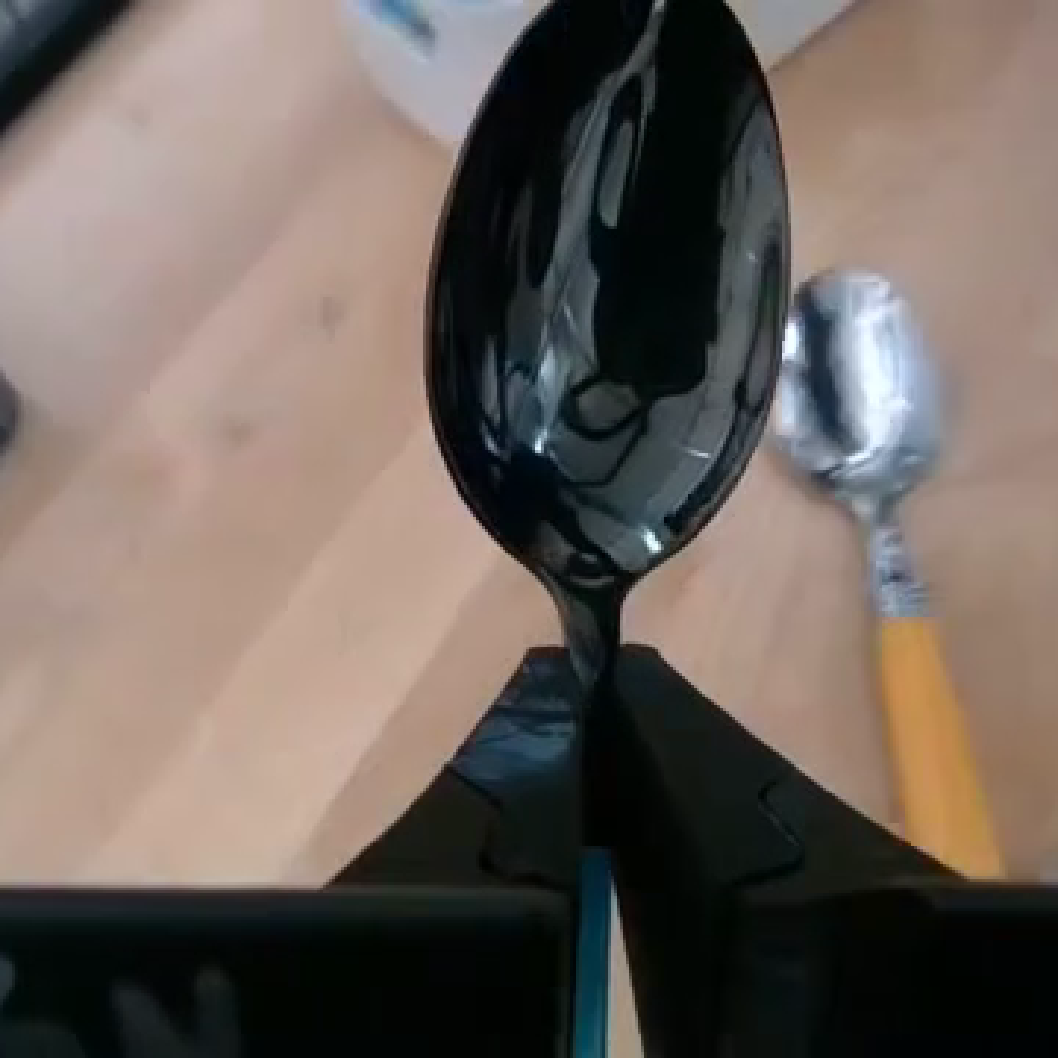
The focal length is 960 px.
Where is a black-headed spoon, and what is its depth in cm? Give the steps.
Location: (609, 295)
Edge pixels: (427, 345), (780, 345)
Span in pixels = 780 − 427 = 353 px
Actual span ≈ 3.7 cm
Depth = focal length × actual span ÷ span in pixels = 960 × 3.7 ÷ 353 = 10.1 cm
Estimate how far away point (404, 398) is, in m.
0.288
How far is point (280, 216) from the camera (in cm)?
33.8
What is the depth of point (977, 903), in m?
0.035
